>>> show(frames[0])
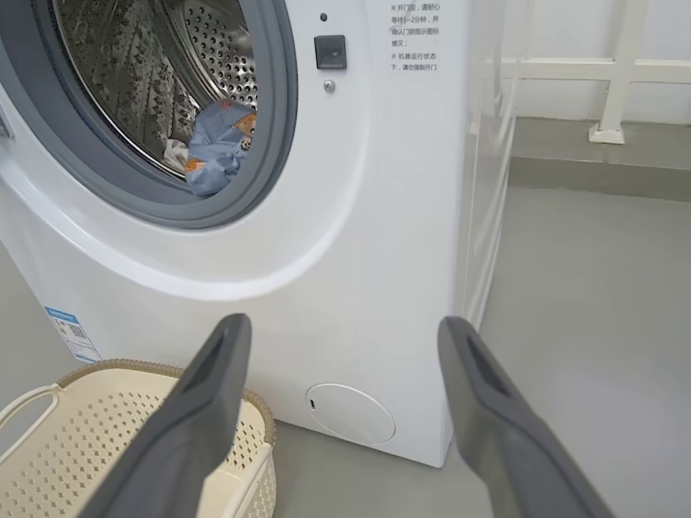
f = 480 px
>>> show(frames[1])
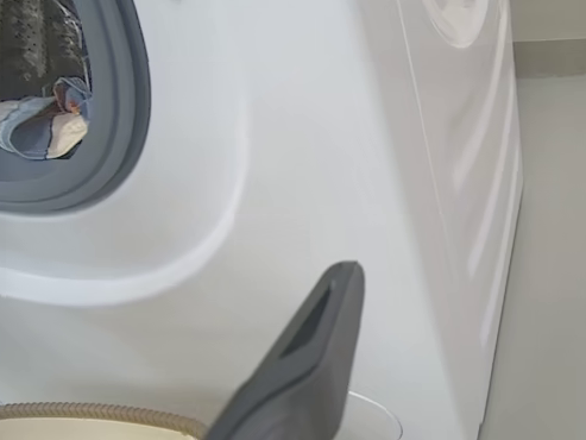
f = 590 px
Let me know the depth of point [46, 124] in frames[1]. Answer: Around 478 mm.
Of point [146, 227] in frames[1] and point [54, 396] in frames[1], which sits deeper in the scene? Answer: Point [54, 396] in frames[1] is more distant.
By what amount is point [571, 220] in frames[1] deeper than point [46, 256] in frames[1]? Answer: It's 159 mm deeper.
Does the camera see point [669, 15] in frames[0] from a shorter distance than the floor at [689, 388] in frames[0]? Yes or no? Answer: no
